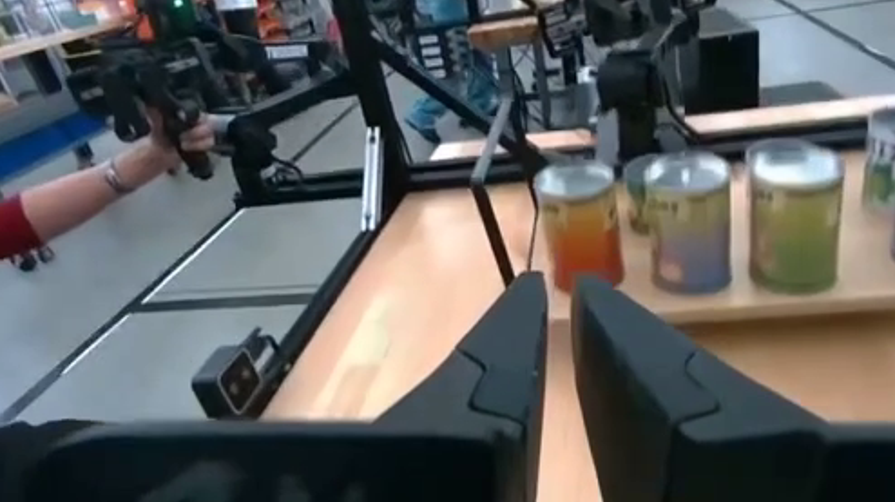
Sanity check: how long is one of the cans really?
Approximately 115 millimetres.
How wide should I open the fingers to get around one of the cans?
Approximately 61 millimetres.
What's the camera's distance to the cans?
Approximately 459 millimetres.
